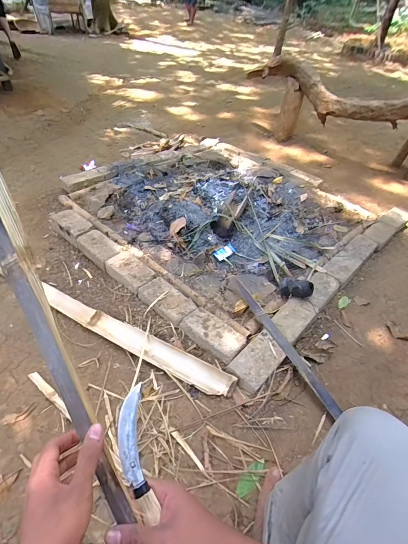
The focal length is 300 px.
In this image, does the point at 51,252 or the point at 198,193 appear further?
the point at 198,193

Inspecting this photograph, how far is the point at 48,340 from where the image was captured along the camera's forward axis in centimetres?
32.9

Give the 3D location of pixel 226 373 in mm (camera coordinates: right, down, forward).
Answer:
(66, 294, 878)

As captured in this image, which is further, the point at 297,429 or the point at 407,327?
the point at 407,327

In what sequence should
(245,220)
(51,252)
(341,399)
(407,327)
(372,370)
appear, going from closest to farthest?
(341,399), (372,370), (407,327), (51,252), (245,220)

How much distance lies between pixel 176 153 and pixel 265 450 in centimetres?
188.9

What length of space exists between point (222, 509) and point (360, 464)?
43.5 centimetres

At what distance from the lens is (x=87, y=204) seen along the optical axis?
1573 millimetres

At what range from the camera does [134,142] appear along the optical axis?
2568mm

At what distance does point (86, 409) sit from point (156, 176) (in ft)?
5.83

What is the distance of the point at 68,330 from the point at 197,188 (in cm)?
107.1

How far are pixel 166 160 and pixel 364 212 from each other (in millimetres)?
1295

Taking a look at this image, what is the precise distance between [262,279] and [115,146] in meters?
1.82

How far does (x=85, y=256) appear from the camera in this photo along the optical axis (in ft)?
4.36

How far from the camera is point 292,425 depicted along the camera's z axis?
83.9cm

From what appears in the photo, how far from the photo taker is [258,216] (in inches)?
63.45

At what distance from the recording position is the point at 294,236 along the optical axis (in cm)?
160.5

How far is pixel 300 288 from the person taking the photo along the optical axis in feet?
3.59

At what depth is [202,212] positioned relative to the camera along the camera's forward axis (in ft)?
5.14

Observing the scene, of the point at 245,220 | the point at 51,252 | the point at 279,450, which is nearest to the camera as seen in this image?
the point at 279,450

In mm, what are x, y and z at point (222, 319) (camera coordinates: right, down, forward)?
(62, 162, 1040)

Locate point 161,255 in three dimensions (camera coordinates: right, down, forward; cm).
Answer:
(-18.2, -6.9, 130.2)

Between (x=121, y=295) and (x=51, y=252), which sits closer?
(x=121, y=295)
